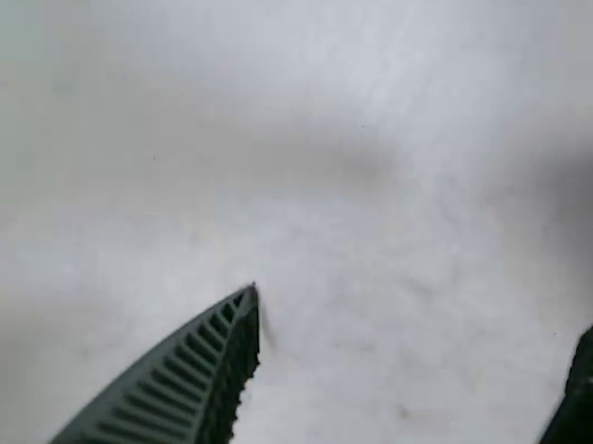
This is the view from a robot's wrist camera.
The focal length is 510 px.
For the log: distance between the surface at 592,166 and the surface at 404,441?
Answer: The distance is about 0.107 meters.
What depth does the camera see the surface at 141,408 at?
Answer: Somewhere near 0.087 meters.
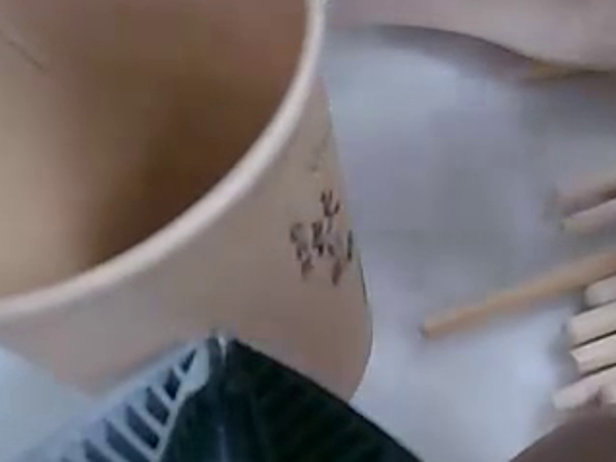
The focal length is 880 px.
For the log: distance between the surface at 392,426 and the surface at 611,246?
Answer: The distance is about 0.054 meters.
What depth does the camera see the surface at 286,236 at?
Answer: Somewhere near 0.120 meters.
